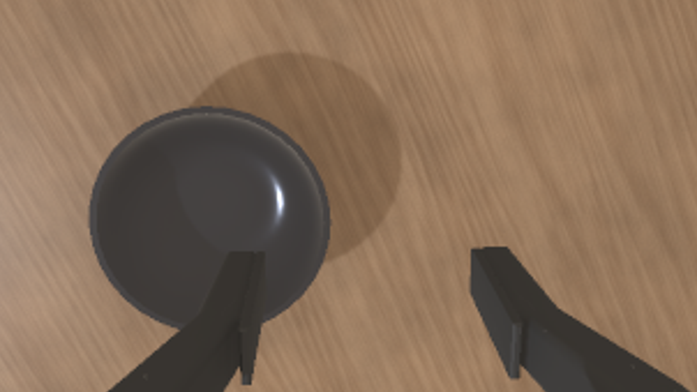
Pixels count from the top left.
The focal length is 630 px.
How far away along the pointing direction is the bowl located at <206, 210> from the gripper fingertips? Reply in plain English.
13.1 cm in the pointing direction.
How far away along the pointing direction is point <693, 192> from the gripper fingertips? Reply in plain English.
14.3 cm in the pointing direction.
For the next grasp on the bowl, shift left or shift right? Reply in plain English.
left
Left or right: which way must the jaws travel to line up with point <693, 192>? Reply in plain English.
Right.
